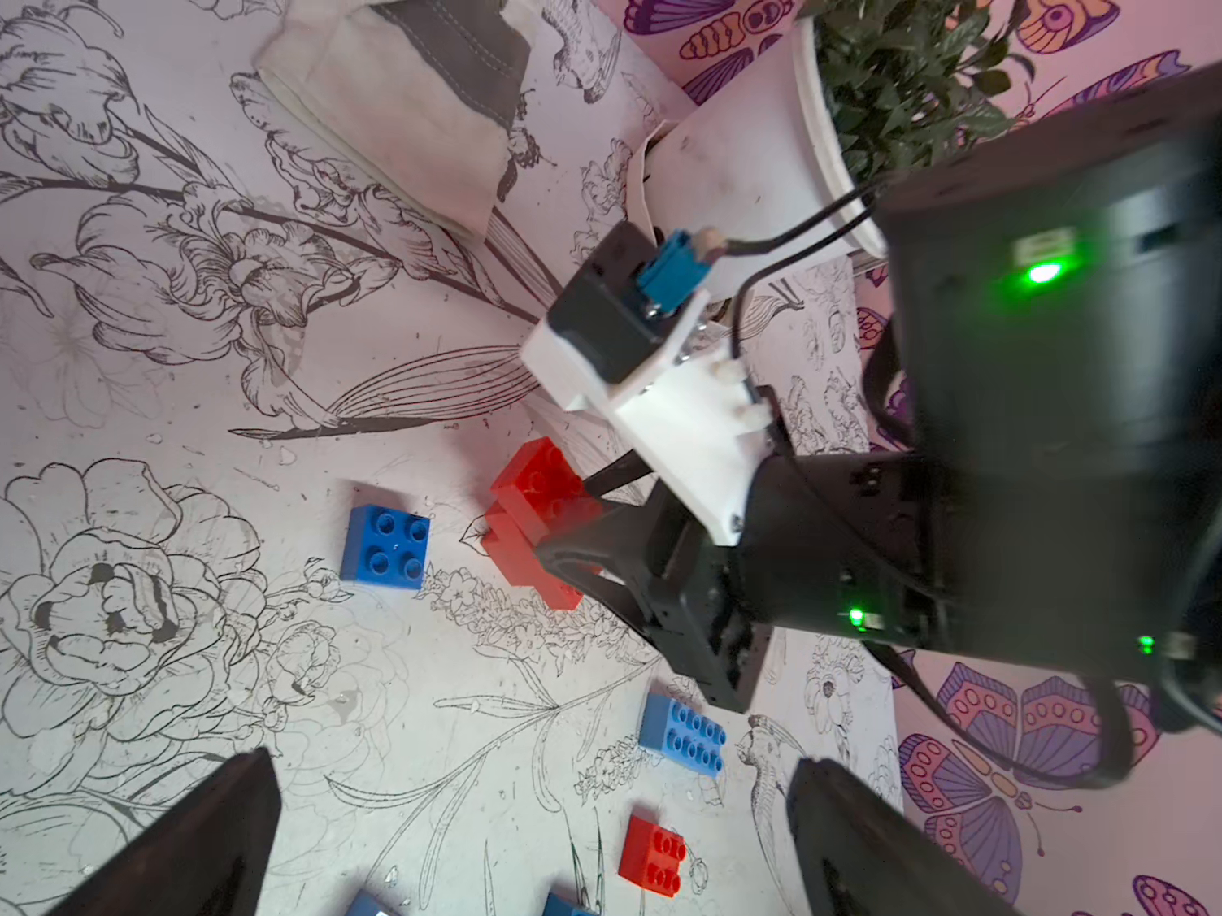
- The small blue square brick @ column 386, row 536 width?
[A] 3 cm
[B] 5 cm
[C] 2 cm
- A
